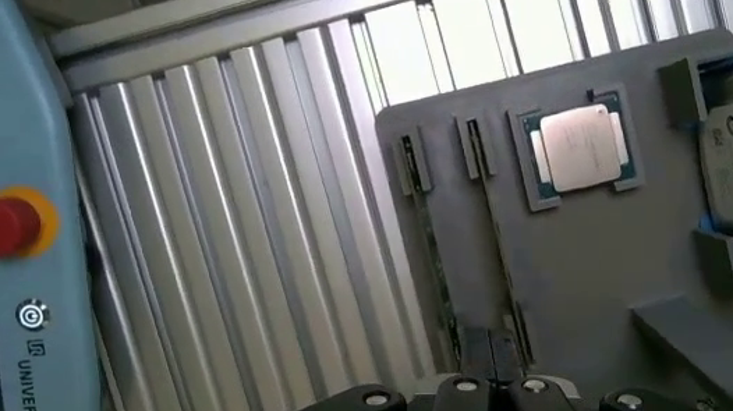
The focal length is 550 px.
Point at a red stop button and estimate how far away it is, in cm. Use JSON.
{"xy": [22, 223], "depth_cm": 26.8}
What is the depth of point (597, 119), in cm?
29.4
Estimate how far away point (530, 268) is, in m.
0.31
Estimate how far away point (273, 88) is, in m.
0.32
